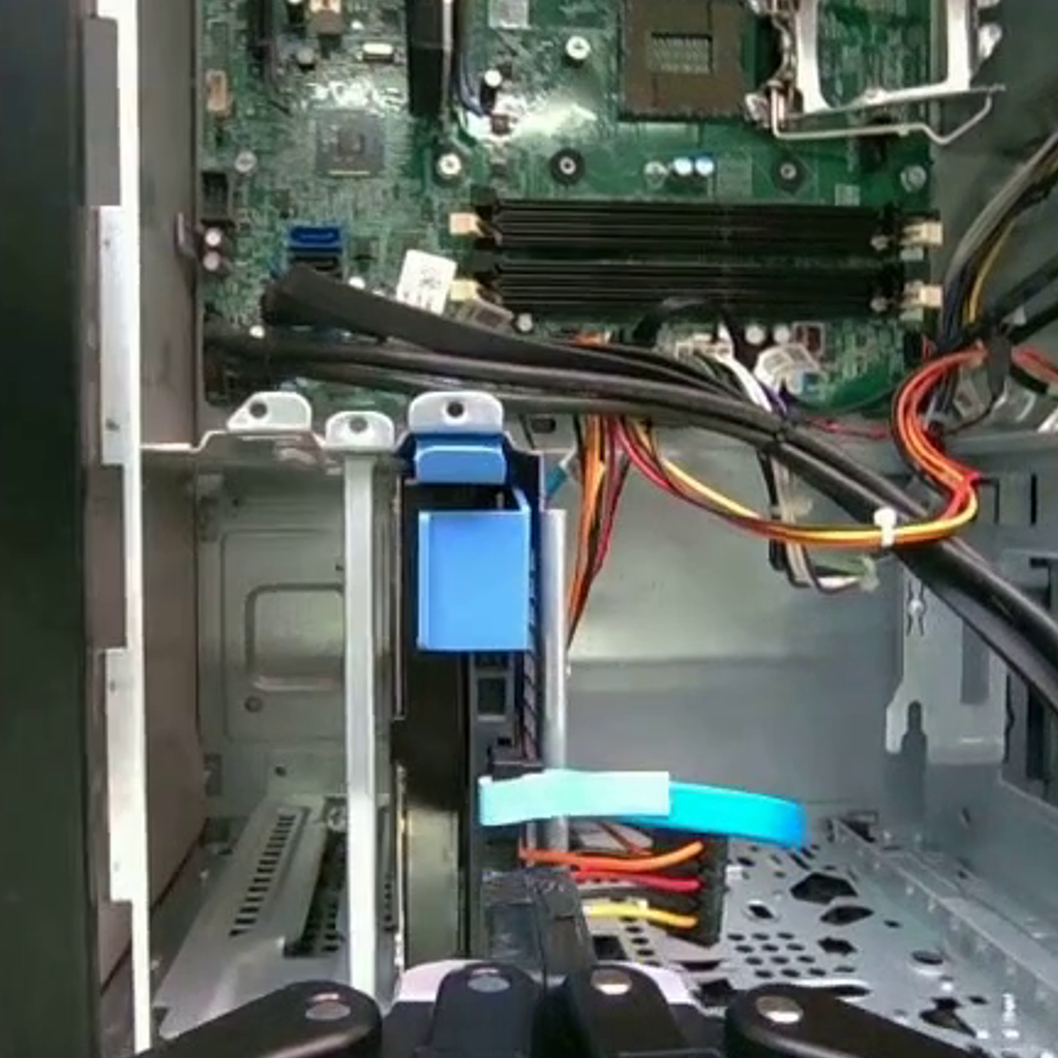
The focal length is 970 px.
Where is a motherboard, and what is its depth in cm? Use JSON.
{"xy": [503, 128], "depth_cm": 31.6}
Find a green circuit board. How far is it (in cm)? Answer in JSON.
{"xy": [312, 140], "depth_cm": 31.4}
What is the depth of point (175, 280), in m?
0.29
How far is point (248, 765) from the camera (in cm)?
33.1
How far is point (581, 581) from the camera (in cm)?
27.3
